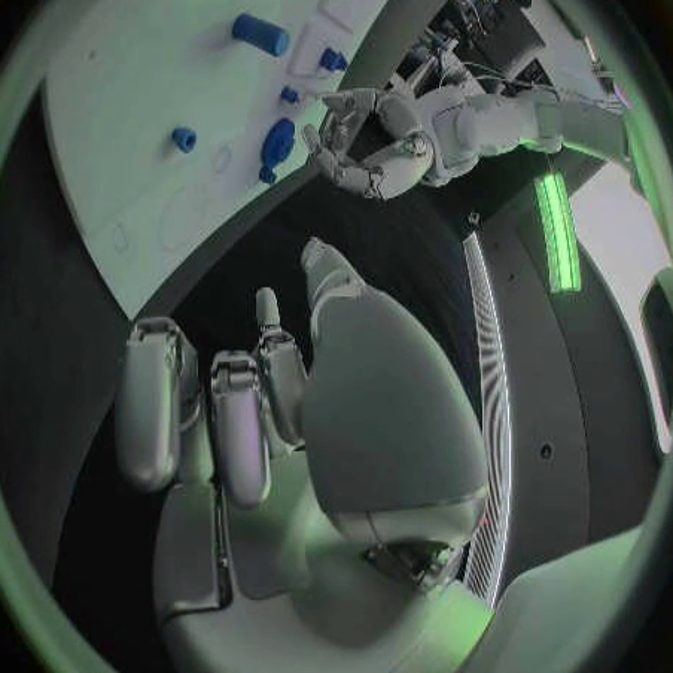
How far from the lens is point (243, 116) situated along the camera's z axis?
13.9cm

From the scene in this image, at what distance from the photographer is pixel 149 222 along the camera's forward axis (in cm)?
11.3

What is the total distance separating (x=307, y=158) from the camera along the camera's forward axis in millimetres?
378

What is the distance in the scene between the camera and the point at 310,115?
0.249 metres

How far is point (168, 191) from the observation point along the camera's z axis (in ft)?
0.379

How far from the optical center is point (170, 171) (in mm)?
105

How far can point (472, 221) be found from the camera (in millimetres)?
2250

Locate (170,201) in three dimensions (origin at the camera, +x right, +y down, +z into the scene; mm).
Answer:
(-146, -96, 124)

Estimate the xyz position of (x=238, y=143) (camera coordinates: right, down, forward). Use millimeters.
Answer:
(-103, -168, 162)

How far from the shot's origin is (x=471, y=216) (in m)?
2.232

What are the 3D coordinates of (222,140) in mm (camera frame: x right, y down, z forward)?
(-107, -152, 138)

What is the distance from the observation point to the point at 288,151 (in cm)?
23.3
